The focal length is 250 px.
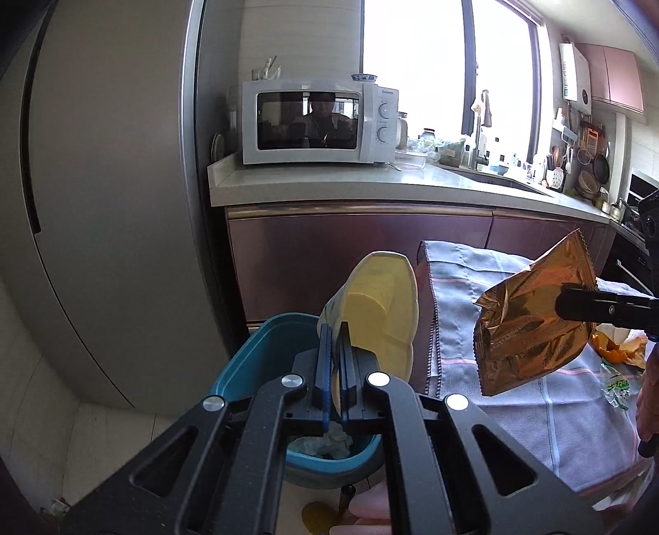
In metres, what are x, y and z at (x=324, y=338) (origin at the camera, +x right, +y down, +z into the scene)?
(-0.003, 0.032, 0.109)

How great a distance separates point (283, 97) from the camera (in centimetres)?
56.7

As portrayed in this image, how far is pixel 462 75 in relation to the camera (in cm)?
99.1

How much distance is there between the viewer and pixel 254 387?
0.32 m

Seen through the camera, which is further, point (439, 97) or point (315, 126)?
point (439, 97)

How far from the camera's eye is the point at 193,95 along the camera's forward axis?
345 millimetres

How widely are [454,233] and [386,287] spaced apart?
0.60 meters

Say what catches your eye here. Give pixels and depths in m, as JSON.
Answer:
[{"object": "paper cup", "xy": [378, 305], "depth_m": 0.133}]

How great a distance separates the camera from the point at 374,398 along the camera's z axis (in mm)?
75

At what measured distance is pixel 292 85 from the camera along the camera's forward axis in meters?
0.55

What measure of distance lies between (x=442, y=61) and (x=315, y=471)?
5.366 ft

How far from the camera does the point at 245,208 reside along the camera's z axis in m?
0.51

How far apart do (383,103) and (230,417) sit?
0.79 metres

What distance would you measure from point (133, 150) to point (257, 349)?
0.40m

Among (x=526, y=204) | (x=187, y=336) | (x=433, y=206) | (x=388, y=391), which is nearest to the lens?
(x=388, y=391)

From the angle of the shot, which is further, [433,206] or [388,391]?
[433,206]

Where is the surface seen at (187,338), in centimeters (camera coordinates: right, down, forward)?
(-35.3, 17.6, 52.9)

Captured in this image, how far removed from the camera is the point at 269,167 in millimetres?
659
